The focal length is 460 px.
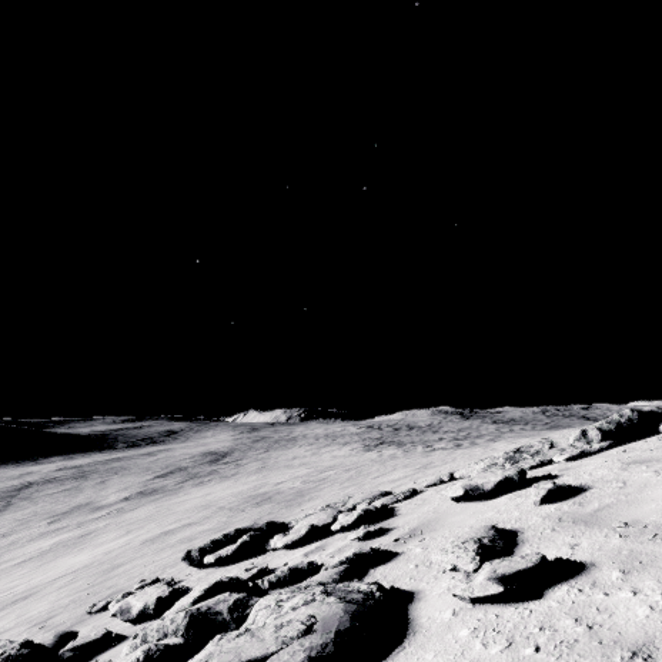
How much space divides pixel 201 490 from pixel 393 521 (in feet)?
87.1

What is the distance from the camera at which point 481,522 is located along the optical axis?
524cm

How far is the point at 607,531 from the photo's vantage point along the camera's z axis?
11.5 ft

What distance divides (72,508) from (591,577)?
37.4 metres

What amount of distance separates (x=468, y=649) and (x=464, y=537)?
1959 mm

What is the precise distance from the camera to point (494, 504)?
19.7ft

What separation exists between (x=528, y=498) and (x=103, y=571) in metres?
12.7

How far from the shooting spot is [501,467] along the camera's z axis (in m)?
8.27

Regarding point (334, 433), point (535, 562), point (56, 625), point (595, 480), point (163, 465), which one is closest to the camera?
point (535, 562)

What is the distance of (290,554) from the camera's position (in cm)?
750

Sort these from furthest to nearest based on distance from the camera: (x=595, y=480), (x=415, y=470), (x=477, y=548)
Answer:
(x=415, y=470) > (x=595, y=480) > (x=477, y=548)

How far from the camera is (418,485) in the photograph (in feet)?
36.7

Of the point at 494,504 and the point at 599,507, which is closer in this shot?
the point at 599,507

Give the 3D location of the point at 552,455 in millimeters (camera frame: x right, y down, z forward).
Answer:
(4150, 2389, 7916)

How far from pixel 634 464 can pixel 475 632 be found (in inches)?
165

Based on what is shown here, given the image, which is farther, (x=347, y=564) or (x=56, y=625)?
(x=56, y=625)

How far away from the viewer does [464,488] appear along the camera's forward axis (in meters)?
6.59

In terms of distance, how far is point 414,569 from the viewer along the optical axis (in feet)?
14.2

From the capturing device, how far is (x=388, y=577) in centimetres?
440

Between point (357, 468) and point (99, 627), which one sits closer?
point (99, 627)

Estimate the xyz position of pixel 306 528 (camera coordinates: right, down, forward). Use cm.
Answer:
(-43, 372, 815)

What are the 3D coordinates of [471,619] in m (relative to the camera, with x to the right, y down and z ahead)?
(0.96, 1.98, 2.82)

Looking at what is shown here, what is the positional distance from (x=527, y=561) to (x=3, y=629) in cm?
1120
